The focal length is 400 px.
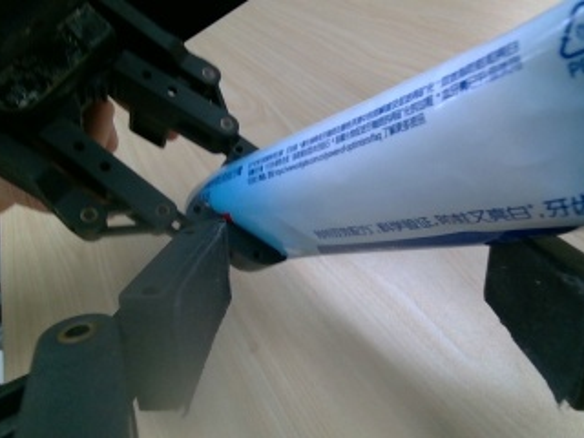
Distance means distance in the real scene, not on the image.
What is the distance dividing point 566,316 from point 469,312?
12.4 centimetres

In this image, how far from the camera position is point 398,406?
0.17m

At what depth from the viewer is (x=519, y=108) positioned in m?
0.07

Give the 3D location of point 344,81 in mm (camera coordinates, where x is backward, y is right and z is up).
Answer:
(-335, 45, 117)

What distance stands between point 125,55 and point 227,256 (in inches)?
3.82

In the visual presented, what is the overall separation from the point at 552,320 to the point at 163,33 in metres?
0.16

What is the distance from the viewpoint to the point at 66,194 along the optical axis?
0.13m

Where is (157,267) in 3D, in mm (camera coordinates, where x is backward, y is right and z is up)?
(-78, -25, -9)

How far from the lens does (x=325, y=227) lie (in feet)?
0.39

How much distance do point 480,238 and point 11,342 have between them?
13.22 inches

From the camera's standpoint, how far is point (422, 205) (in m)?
0.09

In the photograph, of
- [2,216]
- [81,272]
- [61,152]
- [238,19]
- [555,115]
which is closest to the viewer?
[555,115]

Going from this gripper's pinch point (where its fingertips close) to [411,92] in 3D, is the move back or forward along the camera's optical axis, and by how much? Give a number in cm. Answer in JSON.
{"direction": "back", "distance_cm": 2.8}

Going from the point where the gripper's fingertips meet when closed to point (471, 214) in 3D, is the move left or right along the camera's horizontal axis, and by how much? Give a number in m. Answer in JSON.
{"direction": "right", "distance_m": 0.024}

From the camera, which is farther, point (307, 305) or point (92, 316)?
point (307, 305)

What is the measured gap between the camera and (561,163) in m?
0.07

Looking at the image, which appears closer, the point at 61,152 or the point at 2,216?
the point at 61,152

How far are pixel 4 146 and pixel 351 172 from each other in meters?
0.10

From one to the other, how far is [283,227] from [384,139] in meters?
0.05

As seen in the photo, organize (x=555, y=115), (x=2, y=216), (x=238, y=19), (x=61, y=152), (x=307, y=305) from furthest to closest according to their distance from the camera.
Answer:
(x=238, y=19) → (x=2, y=216) → (x=307, y=305) → (x=61, y=152) → (x=555, y=115)

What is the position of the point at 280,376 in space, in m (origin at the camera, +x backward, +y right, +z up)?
(-0.204, -0.006, -0.081)

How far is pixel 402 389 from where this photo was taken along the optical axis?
17.8 centimetres

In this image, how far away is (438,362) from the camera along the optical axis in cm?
17.8

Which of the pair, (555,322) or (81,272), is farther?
(81,272)

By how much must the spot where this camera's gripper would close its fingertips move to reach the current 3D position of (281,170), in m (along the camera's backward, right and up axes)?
(-0.011, -0.020, 0.021)

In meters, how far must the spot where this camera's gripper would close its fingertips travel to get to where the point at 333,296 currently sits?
0.11

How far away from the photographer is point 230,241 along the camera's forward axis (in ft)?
0.48
